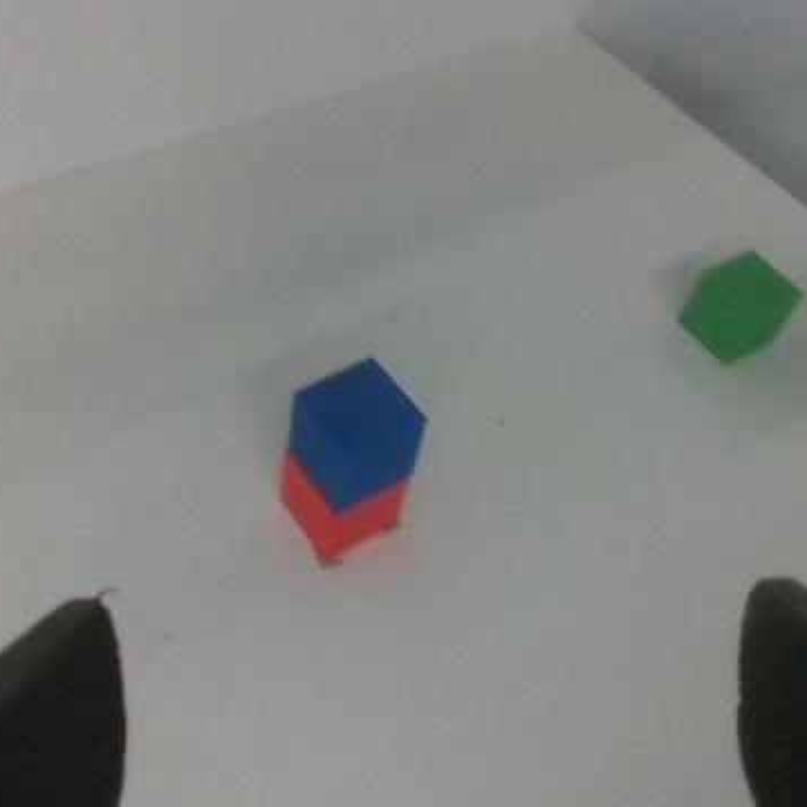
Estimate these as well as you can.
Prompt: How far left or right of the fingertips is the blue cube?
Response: My estimate is 2.1 cm left.

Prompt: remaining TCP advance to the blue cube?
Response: 36.6 cm along the approach axis.

